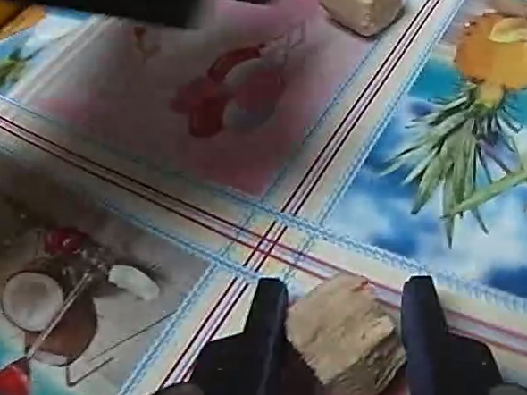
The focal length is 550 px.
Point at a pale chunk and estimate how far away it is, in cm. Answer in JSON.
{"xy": [347, 349], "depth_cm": 10.4}
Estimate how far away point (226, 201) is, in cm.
15.2
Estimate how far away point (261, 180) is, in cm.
15.6
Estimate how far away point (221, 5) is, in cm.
22.3
